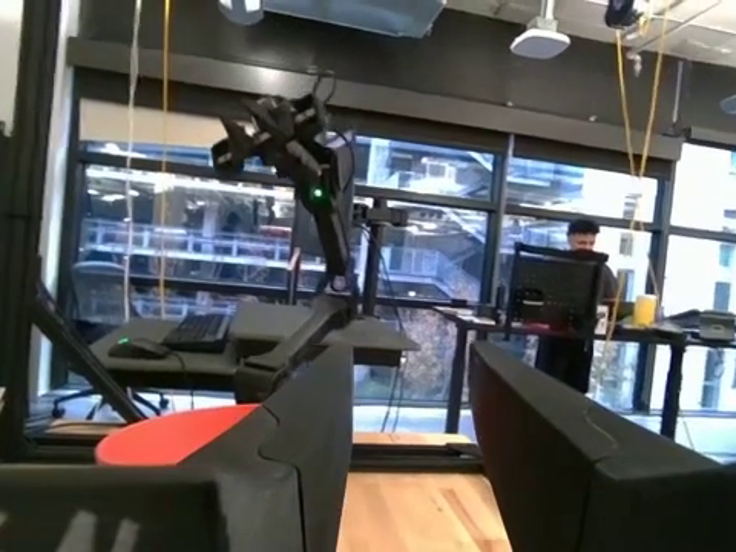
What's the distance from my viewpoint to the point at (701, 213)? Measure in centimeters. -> Looks like 419.7 cm.
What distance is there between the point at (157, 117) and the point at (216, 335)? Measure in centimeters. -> Roughly 274.8 cm in a straight line.
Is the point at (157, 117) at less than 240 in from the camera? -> yep
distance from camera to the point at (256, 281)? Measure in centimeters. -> Roughly 362.3 cm from the viewpoint.
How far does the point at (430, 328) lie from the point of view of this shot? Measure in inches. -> That's 143.6 in.
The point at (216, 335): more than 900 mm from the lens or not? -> yep
